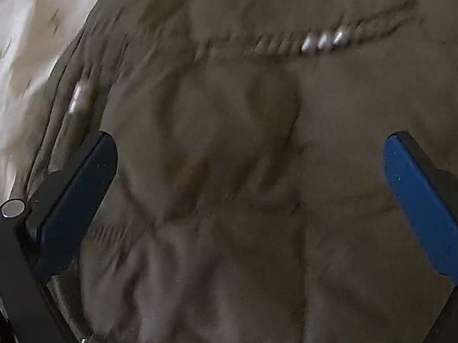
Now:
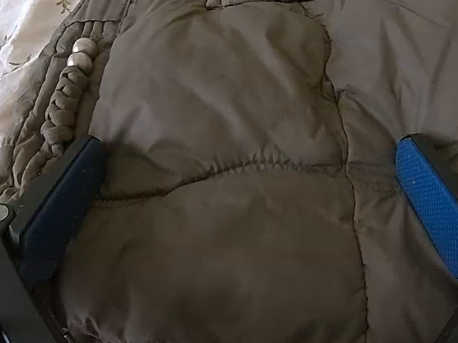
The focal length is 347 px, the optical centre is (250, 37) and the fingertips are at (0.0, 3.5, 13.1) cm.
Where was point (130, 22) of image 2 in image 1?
[126, 70]
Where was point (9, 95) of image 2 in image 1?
[17, 127]
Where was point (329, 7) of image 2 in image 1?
[302, 67]
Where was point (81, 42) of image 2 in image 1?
[83, 87]
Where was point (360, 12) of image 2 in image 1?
[329, 75]
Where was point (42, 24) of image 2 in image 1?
[38, 47]
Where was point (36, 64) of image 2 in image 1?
[40, 100]
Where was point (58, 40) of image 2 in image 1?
[59, 80]
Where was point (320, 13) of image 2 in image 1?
[294, 72]
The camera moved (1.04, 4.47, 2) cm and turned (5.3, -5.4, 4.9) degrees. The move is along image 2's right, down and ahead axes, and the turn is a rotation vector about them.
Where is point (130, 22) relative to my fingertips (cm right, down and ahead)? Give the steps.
Same point in image 1: (126, 70)
Lens distortion: small
Without the rotation = (126, 70) rotated by (-5.3, 5.4, -4.9) degrees = (165, 110)
Shift in y = 110 - 22 = 88 px
Pixels from centre = 110 - 37 = 73 px
Depth = (focal length * move down - pixels from centre * move ahead) / shift = (347 * 4.47 - 73 * 2) / 88 = (1551.09 - 146) / 88 = 1405.09 / 88 = 16.0 cm
Right of the camera ≈ -5.7 cm
Down from the camera ≈ -0.7 cm
Offset = (right, down, depth) - fingertips = (-5.7, -0.7, 16.0) - (0.0, 3.5, 13.1) = (-5.7, -4.2, 2.9) cm
Would the fingertips close on that exact spot? no
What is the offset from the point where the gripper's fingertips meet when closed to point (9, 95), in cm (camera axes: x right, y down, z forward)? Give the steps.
Same point in image 1: (17, 127)
Lens distortion: too large to triangulate
Estimated depth ≈ 13.7 cm
Right of the camera ≈ -11.7 cm
Down from the camera ≈ 2.8 cm
Offset = (right, down, depth) - fingertips = (-11.7, 2.8, 13.7) - (0.0, 3.5, 13.1) = (-11.7, -0.7, 0.6) cm
Would the fingertips close on that exact spot? no
